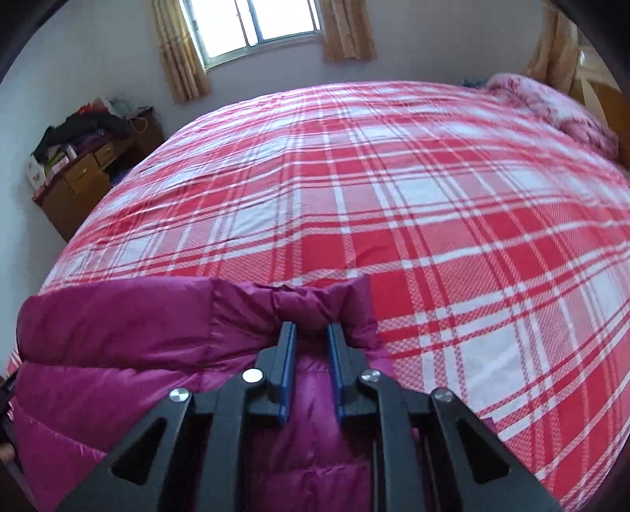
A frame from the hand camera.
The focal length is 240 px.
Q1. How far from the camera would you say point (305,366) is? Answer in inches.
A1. 4

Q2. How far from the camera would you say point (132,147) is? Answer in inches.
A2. 53

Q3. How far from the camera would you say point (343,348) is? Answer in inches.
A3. 4

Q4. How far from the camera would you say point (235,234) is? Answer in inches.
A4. 8

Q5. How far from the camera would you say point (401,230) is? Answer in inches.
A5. 7

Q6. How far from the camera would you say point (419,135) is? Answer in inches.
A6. 11

